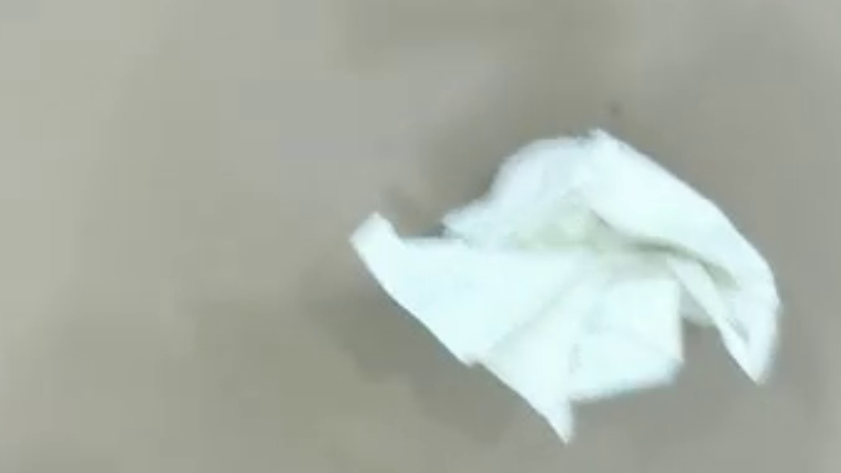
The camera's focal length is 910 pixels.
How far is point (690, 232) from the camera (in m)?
0.194
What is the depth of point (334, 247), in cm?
21.6
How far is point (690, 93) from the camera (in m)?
0.202
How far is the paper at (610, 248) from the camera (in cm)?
19.6
